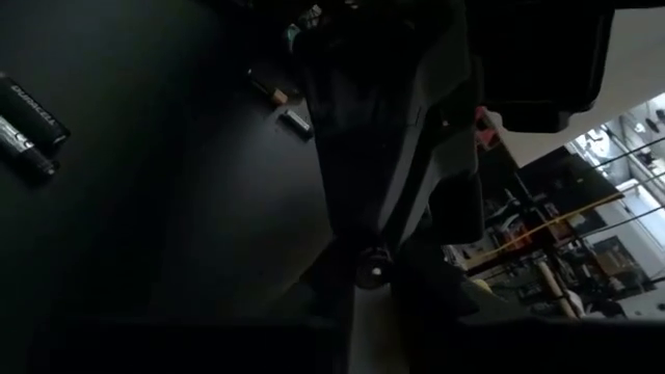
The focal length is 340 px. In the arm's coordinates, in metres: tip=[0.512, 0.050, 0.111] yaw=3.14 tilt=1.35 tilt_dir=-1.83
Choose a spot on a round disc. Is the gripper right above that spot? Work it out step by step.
Round disc: at (371, 267)
Spot straight below the gripper: (369, 246)
Offset right in the image ≈ -0.011 m
Offset up in the image ≈ -0.018 m
Image right, in the arm's axes = (cos(yaw), sin(yaw)) = (cos(3.14), sin(3.14)) = (-1.000, 0.002)
Image up, in the arm's axes = (-sin(yaw), cos(yaw)) = (-0.002, -1.000)
Move = offset right · image right + offset up · image up = -0.011 · (-1.000, 0.002) + (-0.018) · (-0.002, -1.000) = (0.011, 0.018) m
Goal = tip + move = (0.512, 0.050) + (0.011, 0.018) = (0.523, 0.068) m
Length of the move = √(0.011² + 0.018²) = 0.021 m
Lined up (within 0.02 m)? 0.021 ≥ 0.02, so no
